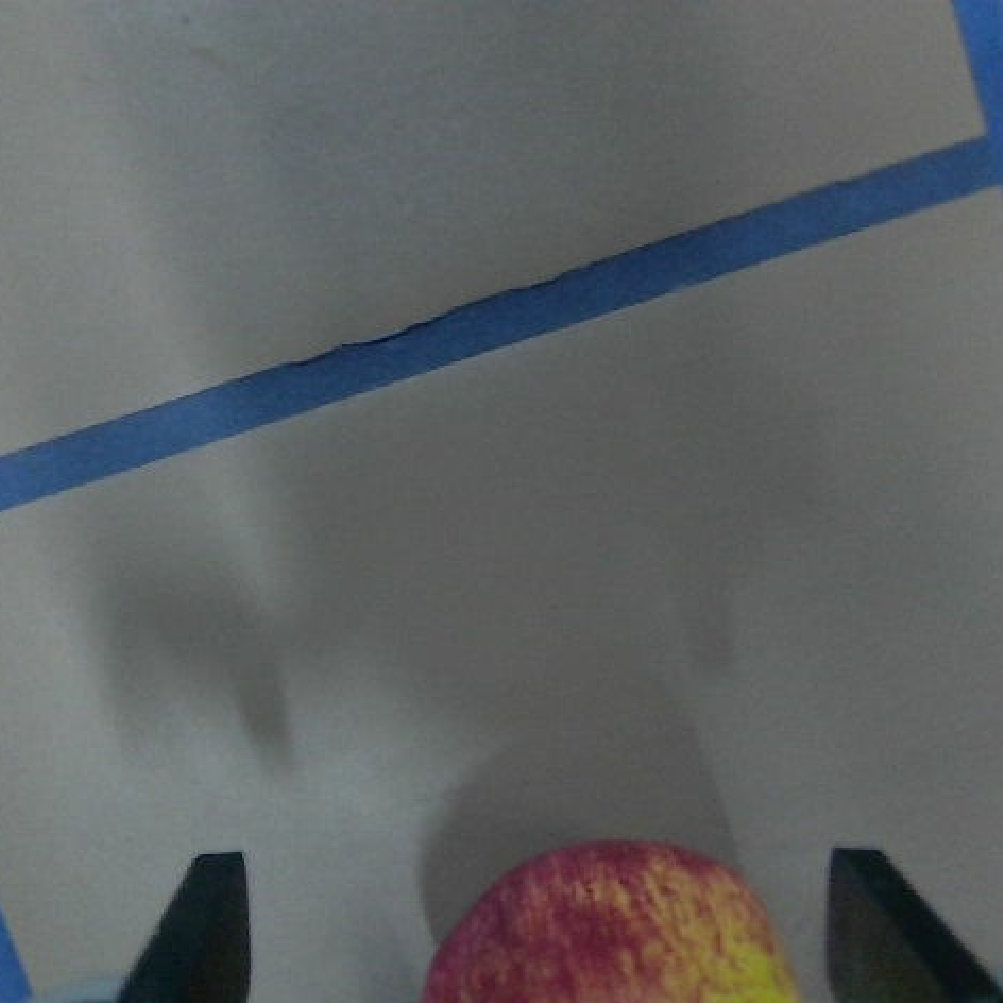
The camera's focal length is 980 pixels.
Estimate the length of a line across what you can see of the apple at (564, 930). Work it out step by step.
Physical size ~ 5.4 cm
Edge pixels: (451, 930), (772, 930)
Apparent size = 772 - 451 = 321 px
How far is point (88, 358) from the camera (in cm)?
18.2
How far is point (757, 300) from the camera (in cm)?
18.7
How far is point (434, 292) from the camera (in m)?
0.184
